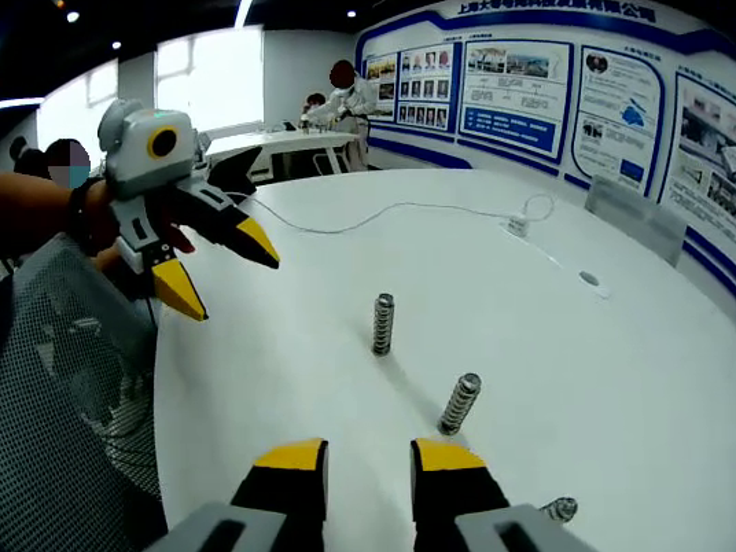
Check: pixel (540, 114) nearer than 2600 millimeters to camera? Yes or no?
yes
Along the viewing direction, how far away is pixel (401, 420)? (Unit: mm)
189 millimeters
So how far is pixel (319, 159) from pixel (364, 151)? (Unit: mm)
499 millimeters
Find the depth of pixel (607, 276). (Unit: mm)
395 millimeters
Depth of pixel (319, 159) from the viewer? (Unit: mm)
2313 millimeters
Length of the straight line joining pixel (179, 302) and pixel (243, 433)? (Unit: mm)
102 millimeters
